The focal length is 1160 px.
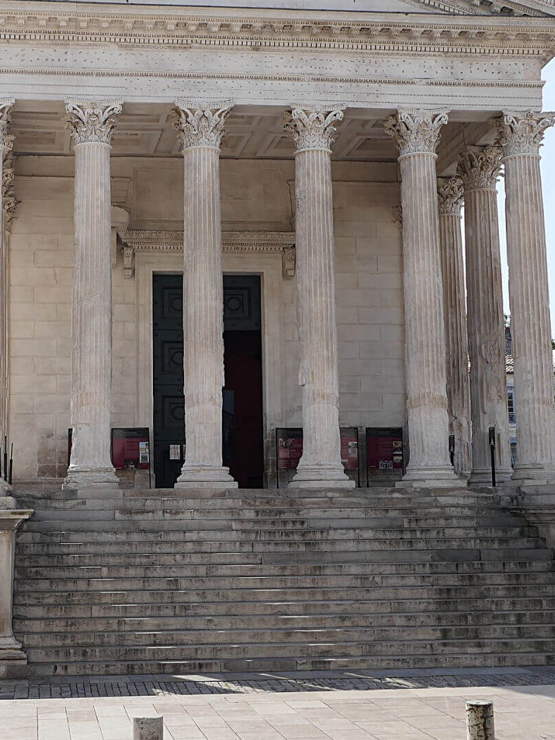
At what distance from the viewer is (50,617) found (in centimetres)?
1818

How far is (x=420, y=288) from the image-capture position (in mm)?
24081

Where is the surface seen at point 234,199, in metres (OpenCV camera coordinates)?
(-1.09, -4.36, 29.66)

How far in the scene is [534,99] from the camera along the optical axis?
25.0m

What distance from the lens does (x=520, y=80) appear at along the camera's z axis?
2497 centimetres

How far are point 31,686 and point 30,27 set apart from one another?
13.4m

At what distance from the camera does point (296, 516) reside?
21935 mm

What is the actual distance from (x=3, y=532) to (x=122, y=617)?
2256 millimetres

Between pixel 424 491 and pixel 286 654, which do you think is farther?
pixel 424 491

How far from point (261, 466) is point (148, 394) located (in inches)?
135

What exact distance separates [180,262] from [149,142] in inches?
123

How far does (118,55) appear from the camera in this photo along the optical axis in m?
23.7

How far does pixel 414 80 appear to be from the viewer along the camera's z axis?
24.6 meters

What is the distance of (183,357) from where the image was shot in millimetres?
28377

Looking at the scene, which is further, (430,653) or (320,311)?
(320,311)

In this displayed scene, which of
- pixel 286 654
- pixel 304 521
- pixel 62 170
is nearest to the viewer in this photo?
pixel 286 654

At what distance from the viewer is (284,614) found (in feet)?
61.6

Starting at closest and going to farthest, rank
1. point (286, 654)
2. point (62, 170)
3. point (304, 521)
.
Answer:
point (286, 654), point (304, 521), point (62, 170)

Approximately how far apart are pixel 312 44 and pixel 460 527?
1043cm

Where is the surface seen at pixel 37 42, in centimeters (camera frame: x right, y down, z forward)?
(-489, -666, 2339)

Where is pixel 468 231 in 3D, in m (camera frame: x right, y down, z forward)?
(4.51, -3.26, 27.40)

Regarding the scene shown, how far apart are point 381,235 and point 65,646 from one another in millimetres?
15783

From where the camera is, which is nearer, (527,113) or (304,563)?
(304,563)
